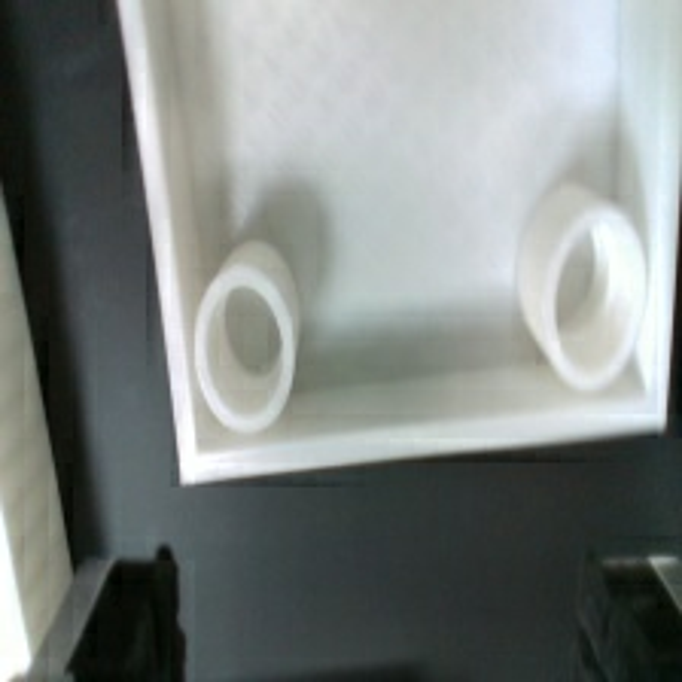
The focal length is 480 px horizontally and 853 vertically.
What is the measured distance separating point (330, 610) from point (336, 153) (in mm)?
109

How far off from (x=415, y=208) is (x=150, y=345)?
10.5 cm

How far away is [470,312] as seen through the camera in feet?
0.59

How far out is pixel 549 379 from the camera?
6.87 inches

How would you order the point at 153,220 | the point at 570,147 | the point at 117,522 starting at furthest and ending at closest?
the point at 117,522 > the point at 570,147 > the point at 153,220

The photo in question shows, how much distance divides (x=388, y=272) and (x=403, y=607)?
8.4 centimetres

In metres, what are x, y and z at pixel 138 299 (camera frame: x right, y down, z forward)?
(-0.079, -0.008, 0.183)

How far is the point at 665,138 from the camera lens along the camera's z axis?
0.513ft

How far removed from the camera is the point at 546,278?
156 mm

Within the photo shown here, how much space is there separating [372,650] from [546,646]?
76 mm

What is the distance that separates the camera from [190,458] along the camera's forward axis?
0.16m

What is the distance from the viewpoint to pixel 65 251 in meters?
0.18

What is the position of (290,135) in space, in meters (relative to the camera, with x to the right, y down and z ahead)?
(-0.019, -0.040, 0.170)

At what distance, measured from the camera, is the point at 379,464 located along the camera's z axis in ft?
0.64

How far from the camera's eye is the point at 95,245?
0.586 feet

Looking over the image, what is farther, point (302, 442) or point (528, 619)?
point (528, 619)

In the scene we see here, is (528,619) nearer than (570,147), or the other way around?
(570,147)

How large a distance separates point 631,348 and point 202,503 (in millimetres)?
161

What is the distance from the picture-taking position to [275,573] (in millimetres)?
204

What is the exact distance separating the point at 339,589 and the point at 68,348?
0.395 feet

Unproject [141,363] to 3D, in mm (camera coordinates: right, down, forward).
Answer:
(-79, 6, 187)

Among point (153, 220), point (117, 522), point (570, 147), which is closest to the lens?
point (153, 220)
